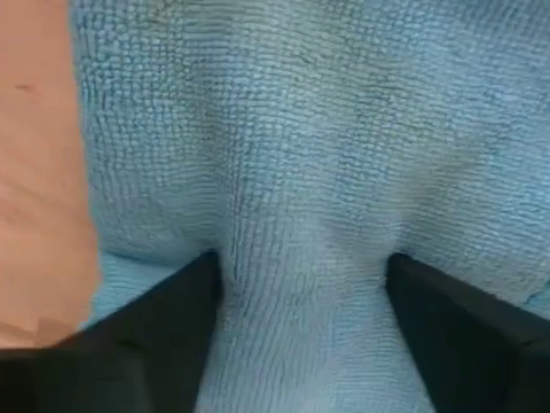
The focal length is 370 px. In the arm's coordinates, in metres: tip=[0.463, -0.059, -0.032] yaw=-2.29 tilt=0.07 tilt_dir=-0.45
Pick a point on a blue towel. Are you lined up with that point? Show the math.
Blue towel: at (350, 150)
Where the gripper would land: (316, 271)
Gap right in the picture ≈ 0.006 m
Gap up in the picture ≈ 0.037 m
Picture right, in the arm's axes = (cos(yaw), sin(yaw)) = (cos(-2.29), sin(-2.29)) = (-0.659, -0.752)
Picture up, in the arm's axes = (-sin(yaw), cos(yaw)) = (0.752, -0.659)
Move = gap right × picture right + gap up × picture up = 0.006 × (-0.659, -0.752) + 0.037 × (0.752, -0.659) = (0.024, -0.029) m
Goal = tip + move = (0.463, -0.059) + (0.024, -0.029) = (0.487, -0.088) m
Length of the move = √(0.024² + (-0.029)²) = 0.038 m
Lined up (within 0.02 m)? 0.038 ≥ 0.02, so no
